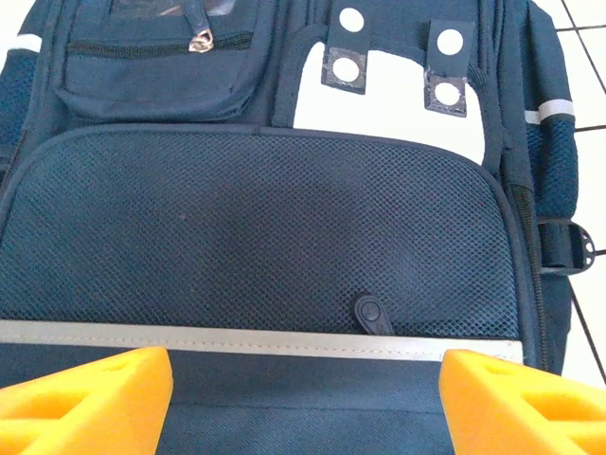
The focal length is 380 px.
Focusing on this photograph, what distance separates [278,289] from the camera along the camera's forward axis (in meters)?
0.157

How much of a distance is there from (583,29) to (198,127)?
1.205ft

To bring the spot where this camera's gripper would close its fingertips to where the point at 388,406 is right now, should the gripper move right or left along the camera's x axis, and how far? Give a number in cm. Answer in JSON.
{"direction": "right", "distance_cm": 3.4}

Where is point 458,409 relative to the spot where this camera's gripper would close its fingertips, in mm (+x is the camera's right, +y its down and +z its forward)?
(34, 7, -9)

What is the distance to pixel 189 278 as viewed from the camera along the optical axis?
6.19 inches

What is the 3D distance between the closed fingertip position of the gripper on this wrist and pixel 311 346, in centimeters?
5.8

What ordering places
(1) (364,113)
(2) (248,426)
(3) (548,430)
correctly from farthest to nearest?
(1) (364,113), (2) (248,426), (3) (548,430)

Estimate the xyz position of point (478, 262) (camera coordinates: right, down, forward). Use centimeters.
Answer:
(7.9, 1.4, 16.6)

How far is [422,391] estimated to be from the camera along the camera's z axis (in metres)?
0.150

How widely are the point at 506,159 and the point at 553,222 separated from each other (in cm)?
4.6

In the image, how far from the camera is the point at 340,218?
0.168 meters

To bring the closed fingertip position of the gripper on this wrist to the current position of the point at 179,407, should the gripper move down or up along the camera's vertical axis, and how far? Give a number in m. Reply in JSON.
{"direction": "down", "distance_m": 0.035}

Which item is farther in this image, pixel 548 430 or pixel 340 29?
pixel 340 29

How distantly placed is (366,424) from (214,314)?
0.076 meters

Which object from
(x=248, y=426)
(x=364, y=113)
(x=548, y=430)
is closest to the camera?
(x=548, y=430)

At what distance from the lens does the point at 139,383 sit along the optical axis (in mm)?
78

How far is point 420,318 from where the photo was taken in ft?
0.516

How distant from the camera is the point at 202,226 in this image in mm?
164

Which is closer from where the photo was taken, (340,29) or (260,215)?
(260,215)

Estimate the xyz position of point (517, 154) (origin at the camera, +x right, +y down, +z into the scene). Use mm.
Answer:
(126, -43, 216)

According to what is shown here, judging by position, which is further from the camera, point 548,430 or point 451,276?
point 451,276

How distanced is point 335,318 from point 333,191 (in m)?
0.057

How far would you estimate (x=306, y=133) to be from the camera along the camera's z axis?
18.2 centimetres

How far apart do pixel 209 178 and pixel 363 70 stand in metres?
0.105

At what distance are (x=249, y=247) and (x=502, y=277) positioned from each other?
0.366ft

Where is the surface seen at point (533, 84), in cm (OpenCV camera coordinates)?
(15.6, -9.7, 24.9)

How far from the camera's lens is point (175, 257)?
0.160m
